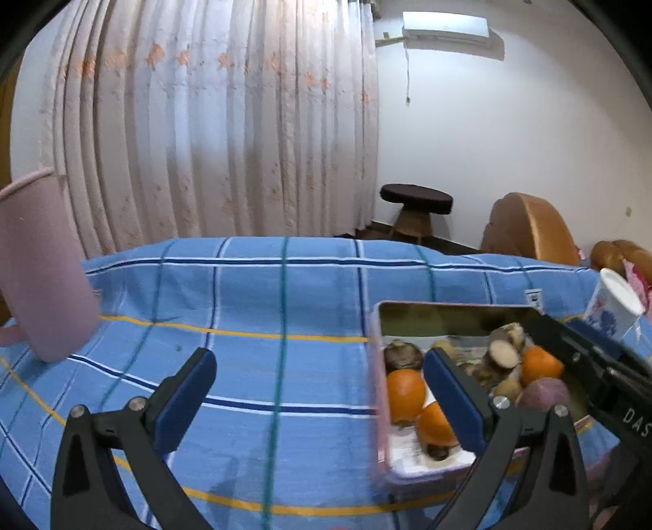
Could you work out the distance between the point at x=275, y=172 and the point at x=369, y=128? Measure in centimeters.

Roughly 128.1 cm.

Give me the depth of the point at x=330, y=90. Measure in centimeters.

Roughly 137.3 cm.

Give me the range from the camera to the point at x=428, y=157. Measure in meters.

Roughly 1.982 m.

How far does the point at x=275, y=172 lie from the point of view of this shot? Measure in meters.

Roughly 1.172 m.

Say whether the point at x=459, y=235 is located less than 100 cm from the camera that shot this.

Nope.

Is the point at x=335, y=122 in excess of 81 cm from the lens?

Yep.

